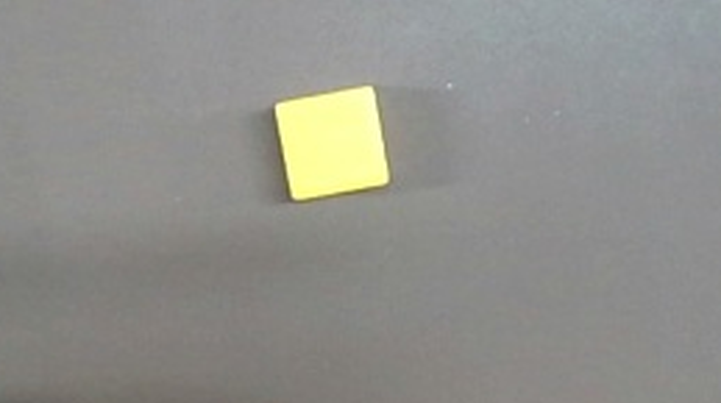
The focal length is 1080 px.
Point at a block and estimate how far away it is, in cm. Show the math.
Location: (332, 143)
Edge pixels: (282, 152), (383, 134)
Size in pixels = √((383 - 282)² + (152 - 134)²) = 103 px
Actual size ≈ 5.1 cm
Distance = focal length × actual size / size in pixels = 1080 × 5.1 / 103 = 53.5 cm
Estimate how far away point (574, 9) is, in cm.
56.0
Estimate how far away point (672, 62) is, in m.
0.563
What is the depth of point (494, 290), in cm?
59.2
